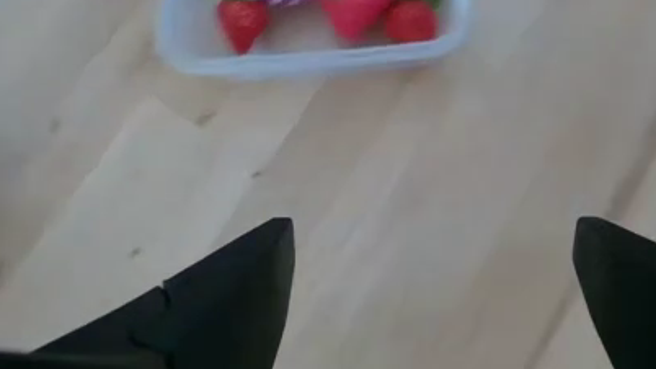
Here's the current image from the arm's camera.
**Question:** From the camera, how far is the spot at (296, 307)?
**Answer:** The camera is 31.0 cm from the spot at (296, 307).

**Question:** i need the depth for the spot at (186, 28)
**Answer:** About 33.3 cm from the camera.

**Question:** Under 20 cm from the camera, the spot at (606, 87)? Reply YES or NO.
**Answer:** NO.

**Question:** Please tell me the depth of the spot at (397, 105) as seen from the camera.
**Answer:** The camera is 32.5 cm from the spot at (397, 105).

**Question:** how far away is the spot at (480, 270) from the camera in this shot
**Answer:** That's 29.6 cm.

**Question:** Can you tell me whether the spot at (46, 245) or the spot at (516, 250) is closer to the camera?
**Answer:** Looks like the spot at (516, 250).

